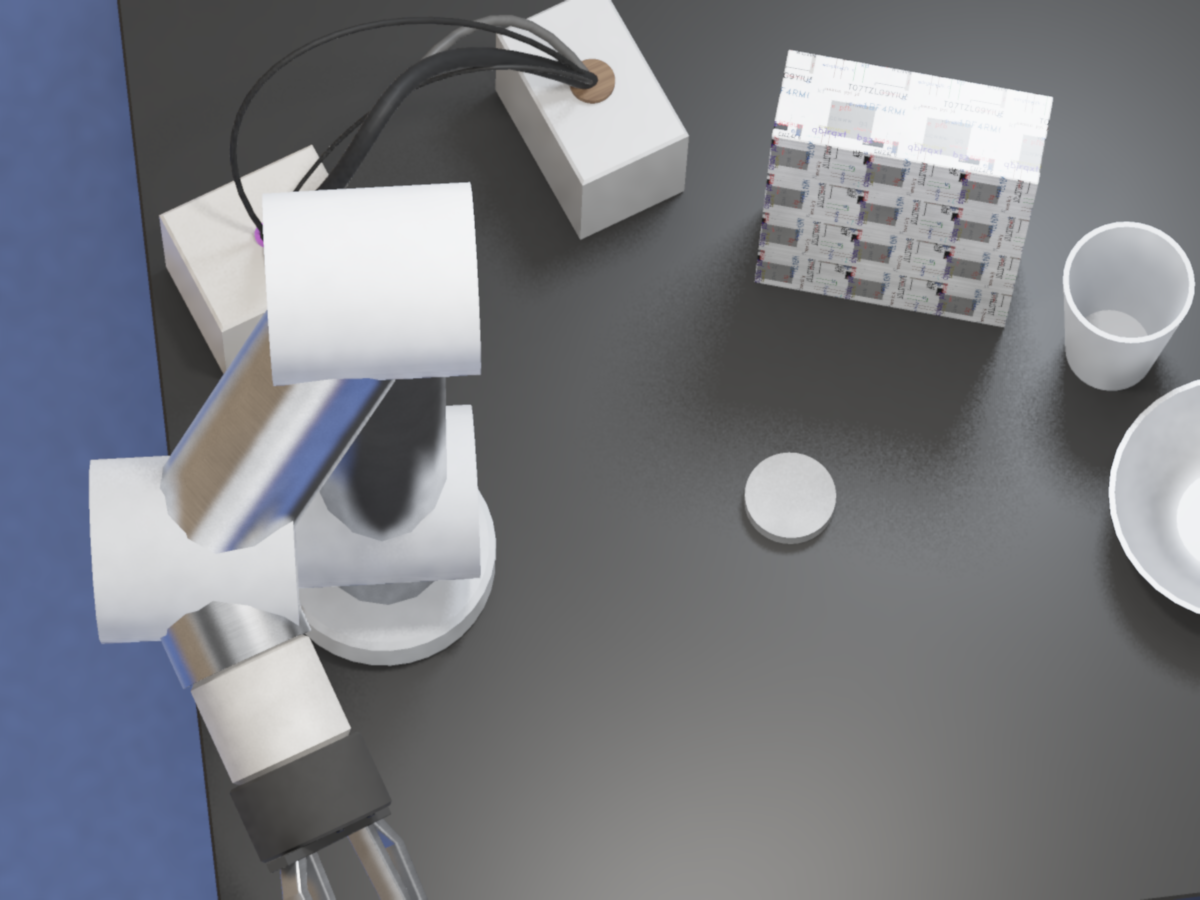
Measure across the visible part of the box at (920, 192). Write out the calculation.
Real span ~ 15.8 cm
Opposite edges: (769, 165), (1030, 212)
Apparent span = sqrt((1030 - 769)**2 + (212 - 165)**2) = 265 px
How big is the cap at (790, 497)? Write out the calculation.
Real span ~ 5.8 cm
Opposite edges: (790, 453), (790, 543)
Apparent span = 543 - 453 = 90 px
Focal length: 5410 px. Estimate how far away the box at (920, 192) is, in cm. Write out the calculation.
Distance from the camera = focal length * real span / apparent span = 5410 * 15.8 / 265 = 322.6 cm
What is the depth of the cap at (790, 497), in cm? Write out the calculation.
Distance from the camera = focal length * real span / apparent span = 5410 * 5.8 / 90 = 348.6 cm
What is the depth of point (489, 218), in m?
3.418
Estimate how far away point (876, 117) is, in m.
3.205
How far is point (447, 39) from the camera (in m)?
3.295
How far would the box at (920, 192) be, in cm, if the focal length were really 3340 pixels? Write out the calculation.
Distance from the camera = focal length * real span / apparent span = 3340 * 15.8 / 265 = 199.1 cm
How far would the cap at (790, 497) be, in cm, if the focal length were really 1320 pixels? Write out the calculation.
Distance from the camera = focal length * real span / apparent span = 1320 * 5.8 / 90 = 85.1 cm
